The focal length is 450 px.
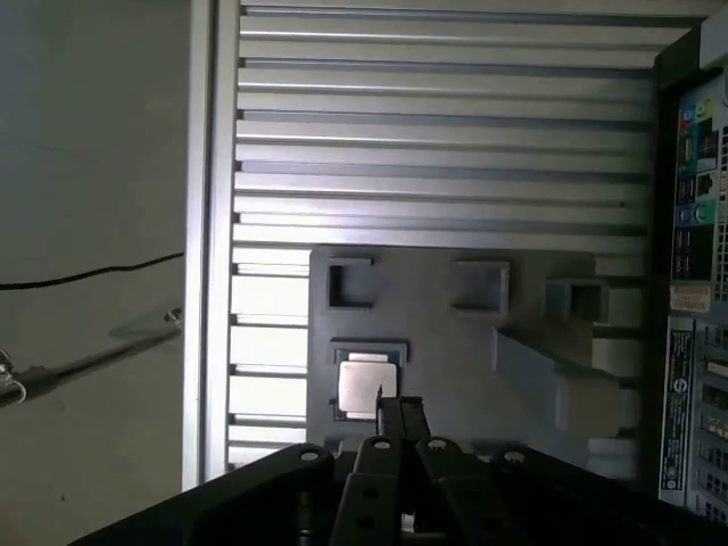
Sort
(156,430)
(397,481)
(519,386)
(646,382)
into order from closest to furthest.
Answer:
(397,481)
(519,386)
(646,382)
(156,430)

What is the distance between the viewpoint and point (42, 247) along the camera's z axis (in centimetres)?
119.9

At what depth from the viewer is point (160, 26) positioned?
1179mm

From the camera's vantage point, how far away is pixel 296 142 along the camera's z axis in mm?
346

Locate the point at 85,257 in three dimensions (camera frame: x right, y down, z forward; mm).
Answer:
(-750, -56, 1198)

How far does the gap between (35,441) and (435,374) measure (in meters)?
1.34

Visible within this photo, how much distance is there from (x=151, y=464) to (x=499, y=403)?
46.03 inches

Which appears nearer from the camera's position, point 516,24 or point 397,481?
point 397,481

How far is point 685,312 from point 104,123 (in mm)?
1350

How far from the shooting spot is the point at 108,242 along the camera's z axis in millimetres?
1196

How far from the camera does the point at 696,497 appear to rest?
32.0cm

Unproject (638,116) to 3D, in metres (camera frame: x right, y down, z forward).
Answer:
(0.208, -0.123, 0.338)

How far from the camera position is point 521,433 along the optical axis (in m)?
0.34

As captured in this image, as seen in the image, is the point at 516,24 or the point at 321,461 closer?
the point at 321,461

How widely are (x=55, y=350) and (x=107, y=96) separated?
0.70m

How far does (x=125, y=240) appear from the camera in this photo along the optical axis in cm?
119.6

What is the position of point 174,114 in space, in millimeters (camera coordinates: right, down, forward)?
(-507, -437, 1188)

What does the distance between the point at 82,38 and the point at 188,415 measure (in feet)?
4.19

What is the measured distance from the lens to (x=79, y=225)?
1198 millimetres

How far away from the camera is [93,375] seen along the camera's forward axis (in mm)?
1198

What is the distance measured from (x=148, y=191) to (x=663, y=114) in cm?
118.7

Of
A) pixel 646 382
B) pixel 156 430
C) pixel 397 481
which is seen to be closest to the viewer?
pixel 397 481

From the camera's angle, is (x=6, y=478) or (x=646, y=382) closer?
(x=646, y=382)
